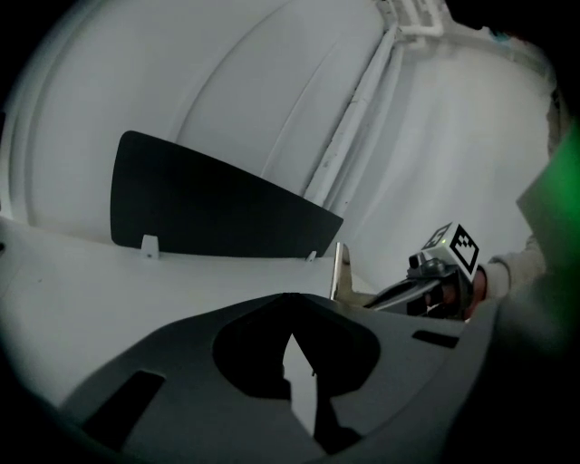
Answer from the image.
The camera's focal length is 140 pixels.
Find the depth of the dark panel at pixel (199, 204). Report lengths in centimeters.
roughly 25.7 centimeters
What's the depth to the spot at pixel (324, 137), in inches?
roughly 20.1 inches
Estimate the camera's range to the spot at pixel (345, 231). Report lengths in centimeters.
roughly 91.8 centimeters
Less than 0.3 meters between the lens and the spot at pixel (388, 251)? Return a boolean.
false
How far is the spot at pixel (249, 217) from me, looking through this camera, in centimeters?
roughly 34.8 centimeters
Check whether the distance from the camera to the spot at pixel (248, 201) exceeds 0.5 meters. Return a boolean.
false
